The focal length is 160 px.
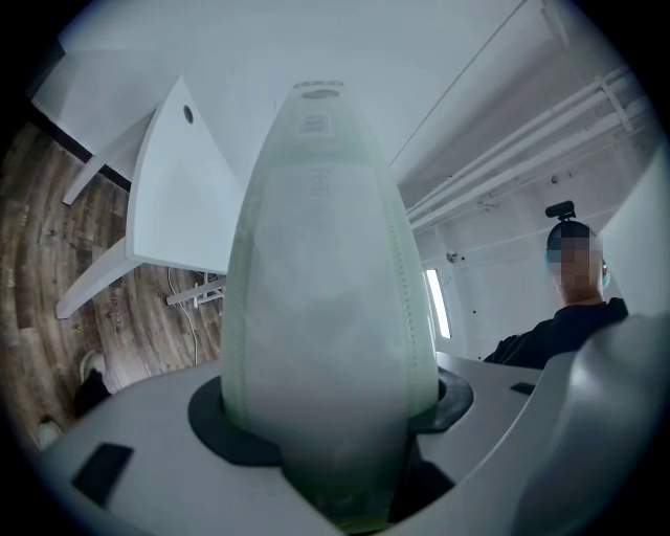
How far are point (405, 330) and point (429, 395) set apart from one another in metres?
0.035

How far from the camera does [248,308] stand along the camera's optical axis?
67mm

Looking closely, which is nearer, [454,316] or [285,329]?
[285,329]

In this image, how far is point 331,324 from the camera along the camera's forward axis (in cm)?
6.6

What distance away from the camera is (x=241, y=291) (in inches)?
2.73

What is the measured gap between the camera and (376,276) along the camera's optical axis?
72 millimetres

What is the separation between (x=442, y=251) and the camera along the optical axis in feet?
7.915

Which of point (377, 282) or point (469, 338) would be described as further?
point (469, 338)

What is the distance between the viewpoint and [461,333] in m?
2.284

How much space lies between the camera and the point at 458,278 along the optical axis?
2.322m

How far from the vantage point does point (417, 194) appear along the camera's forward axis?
2.227 metres

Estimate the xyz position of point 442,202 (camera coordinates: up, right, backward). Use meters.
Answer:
(0.745, 1.213, -1.511)

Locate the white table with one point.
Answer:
(172, 183)

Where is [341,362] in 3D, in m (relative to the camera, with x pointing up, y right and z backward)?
(-0.040, 0.003, -0.060)

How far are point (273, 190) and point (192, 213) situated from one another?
0.425 metres

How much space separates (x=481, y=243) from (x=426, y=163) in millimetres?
1454

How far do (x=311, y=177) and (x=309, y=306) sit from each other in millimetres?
79

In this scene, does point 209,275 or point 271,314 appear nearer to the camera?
point 271,314
